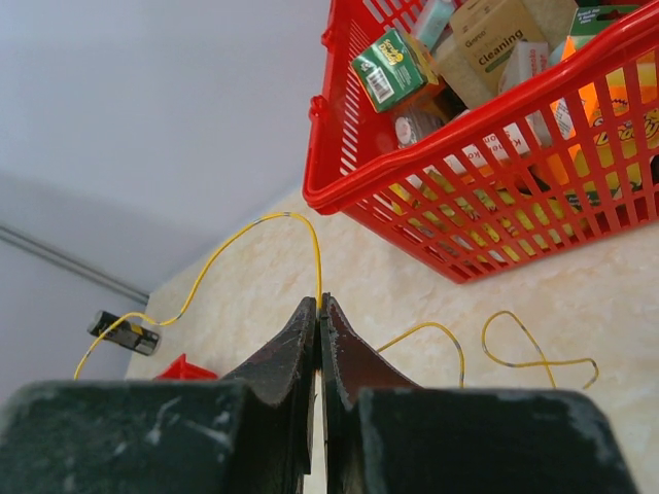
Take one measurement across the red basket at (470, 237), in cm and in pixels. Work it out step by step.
Actual span ≈ 26.9 cm
Edge pixels: (310, 141), (650, 141)
Span in the image = 650 - 310 = 340 px
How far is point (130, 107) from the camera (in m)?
0.746
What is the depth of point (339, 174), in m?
0.387
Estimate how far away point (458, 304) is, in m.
0.475
